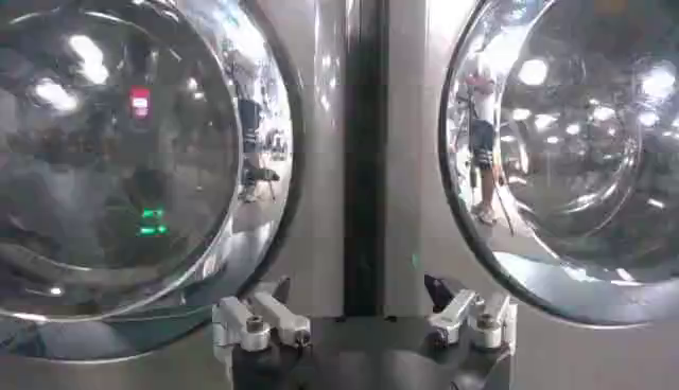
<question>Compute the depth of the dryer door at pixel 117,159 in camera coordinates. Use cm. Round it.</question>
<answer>It's 48 cm away.</answer>
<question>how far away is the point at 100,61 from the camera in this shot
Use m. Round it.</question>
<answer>It's about 0.45 m away.</answer>
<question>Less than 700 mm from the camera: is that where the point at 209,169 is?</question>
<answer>Yes.</answer>
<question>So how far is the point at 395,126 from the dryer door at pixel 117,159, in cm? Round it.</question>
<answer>Close to 39 cm.</answer>
